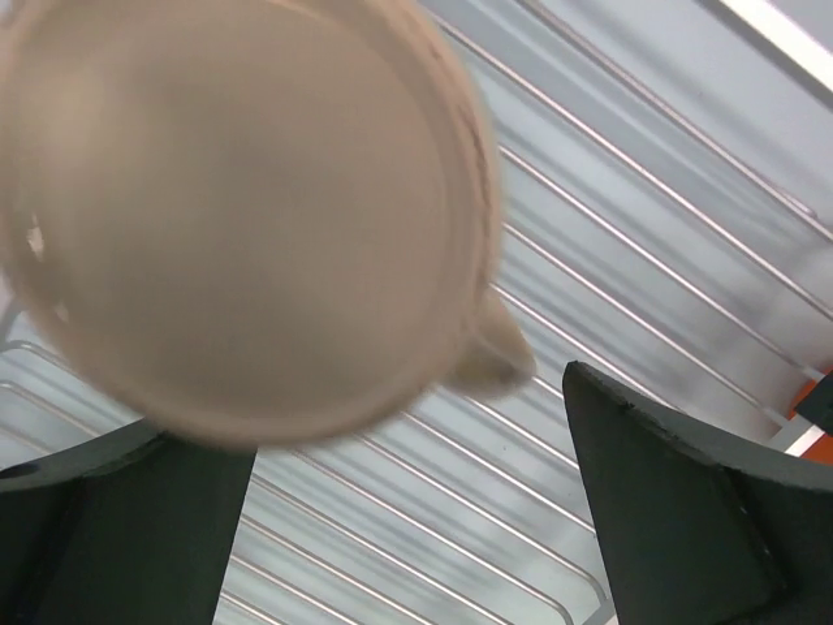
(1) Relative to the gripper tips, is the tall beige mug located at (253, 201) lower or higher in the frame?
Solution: higher
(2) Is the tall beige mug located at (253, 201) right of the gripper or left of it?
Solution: left
